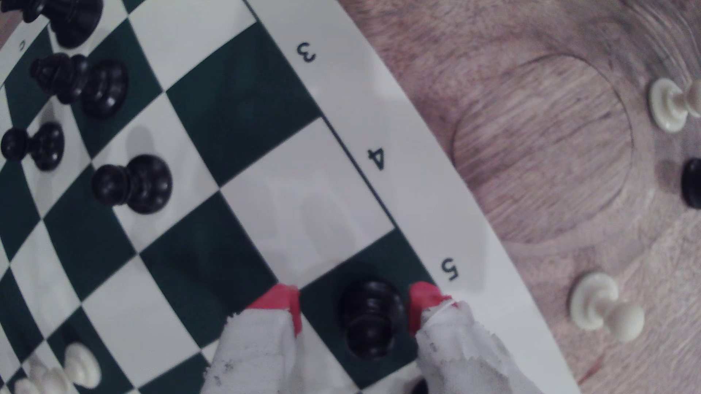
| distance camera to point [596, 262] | 12.1cm |
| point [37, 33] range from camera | 12.0cm |
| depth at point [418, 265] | 12.2cm |
